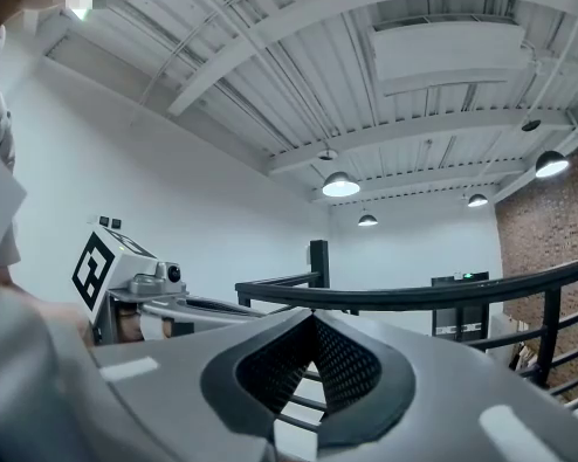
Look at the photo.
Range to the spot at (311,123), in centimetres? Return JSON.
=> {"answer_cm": 235.4}
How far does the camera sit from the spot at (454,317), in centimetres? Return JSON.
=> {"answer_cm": 381.6}
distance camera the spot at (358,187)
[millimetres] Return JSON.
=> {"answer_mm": 2144}
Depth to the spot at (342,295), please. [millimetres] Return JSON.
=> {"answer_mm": 653}
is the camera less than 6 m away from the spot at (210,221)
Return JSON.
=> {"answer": true}
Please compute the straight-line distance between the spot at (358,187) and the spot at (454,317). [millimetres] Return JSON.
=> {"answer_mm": 5639}
